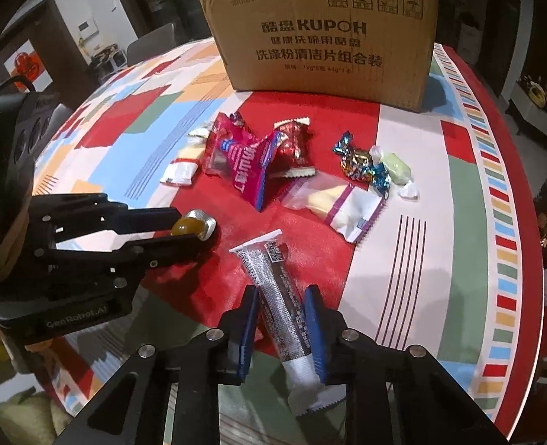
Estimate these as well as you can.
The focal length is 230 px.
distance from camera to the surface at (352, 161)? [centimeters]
16.0 cm
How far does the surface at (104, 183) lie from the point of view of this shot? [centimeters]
24.3 cm
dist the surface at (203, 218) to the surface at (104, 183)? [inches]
7.8 in
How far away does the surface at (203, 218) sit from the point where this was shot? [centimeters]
16.4 cm
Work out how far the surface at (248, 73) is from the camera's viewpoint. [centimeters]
23.5 cm
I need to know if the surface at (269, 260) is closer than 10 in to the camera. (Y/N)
Y
